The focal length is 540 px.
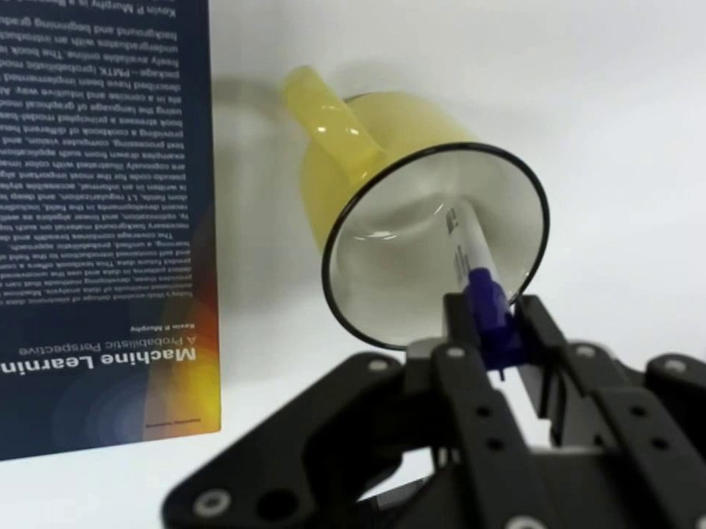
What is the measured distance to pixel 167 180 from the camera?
211mm

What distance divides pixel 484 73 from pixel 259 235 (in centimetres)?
13.8

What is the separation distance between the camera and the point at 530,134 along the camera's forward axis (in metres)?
0.29

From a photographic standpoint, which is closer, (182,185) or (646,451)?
(646,451)

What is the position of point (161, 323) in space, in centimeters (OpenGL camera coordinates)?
(-8.4, -2.6, -24.6)

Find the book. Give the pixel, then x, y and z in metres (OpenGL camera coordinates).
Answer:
(70, 232), at (-0.106, 0.012, -0.214)

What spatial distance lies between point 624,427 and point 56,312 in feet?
0.72

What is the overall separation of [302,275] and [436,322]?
8.5 centimetres

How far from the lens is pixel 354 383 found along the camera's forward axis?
0.11m

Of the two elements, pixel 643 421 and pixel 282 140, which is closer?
pixel 643 421

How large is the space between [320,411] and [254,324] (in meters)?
0.21

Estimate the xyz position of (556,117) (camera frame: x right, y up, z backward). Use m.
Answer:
(0.111, 0.080, -0.286)

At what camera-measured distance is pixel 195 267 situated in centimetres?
23.4

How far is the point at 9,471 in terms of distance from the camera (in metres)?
0.32

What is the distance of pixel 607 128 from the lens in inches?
11.70

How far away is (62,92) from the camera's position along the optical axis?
186 mm

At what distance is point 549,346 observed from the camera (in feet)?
0.44

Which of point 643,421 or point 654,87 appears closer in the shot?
point 643,421
